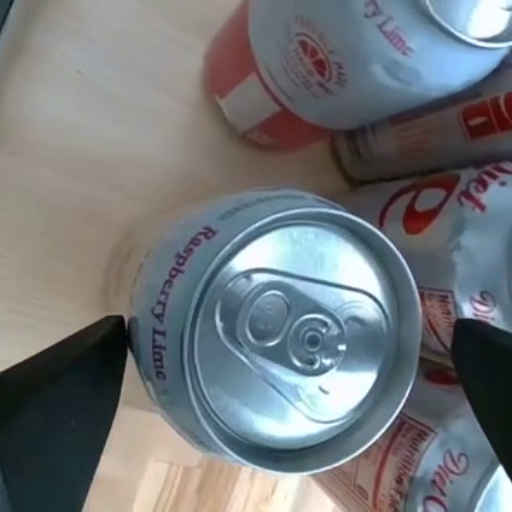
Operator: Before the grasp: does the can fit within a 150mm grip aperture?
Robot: yep
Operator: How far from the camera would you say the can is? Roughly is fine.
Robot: about 95mm
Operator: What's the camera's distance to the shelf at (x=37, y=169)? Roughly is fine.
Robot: about 182mm
